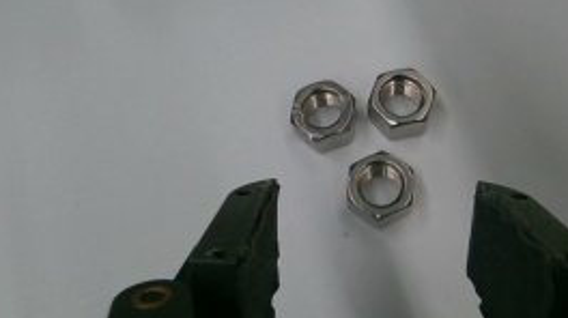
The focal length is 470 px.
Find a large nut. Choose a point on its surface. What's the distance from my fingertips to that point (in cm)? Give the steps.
Where the fingertips would meet: pixel (365, 207), depth ≈ 11.2 cm
Large nut: pixel (323, 93), depth ≈ 16.5 cm
Forward = object depth - fingertip depth = 16.5 - 11.2 = 5.3 cm
Right of the fingertips ≈ -1.1 cm
Down from the fingertips ≈ -3.7 cm
Total distance = √(forward² + right² + down²) = √(5.3² + (-1.1)² + (-3.7)²) = 6.6 cm
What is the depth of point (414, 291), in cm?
14.9
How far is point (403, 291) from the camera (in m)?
0.149
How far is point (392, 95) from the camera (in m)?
0.171
